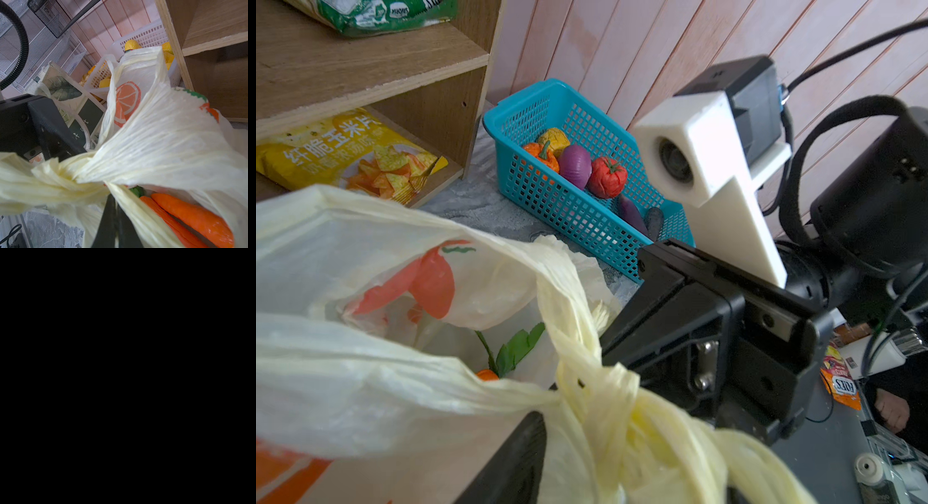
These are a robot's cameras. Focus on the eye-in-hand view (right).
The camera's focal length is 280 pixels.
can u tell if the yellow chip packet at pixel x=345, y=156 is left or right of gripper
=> Left
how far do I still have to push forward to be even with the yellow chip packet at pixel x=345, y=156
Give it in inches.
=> Approx. 9.7 in
